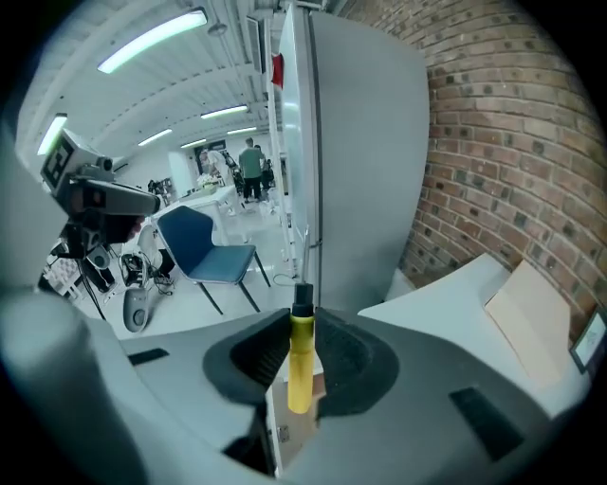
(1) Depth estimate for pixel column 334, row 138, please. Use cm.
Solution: I'd say 36.2cm.
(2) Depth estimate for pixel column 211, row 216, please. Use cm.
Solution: I'd say 101.1cm.
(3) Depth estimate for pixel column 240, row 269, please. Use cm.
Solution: I'd say 83.6cm.
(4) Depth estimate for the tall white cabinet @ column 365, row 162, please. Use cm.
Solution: I'd say 41.4cm.
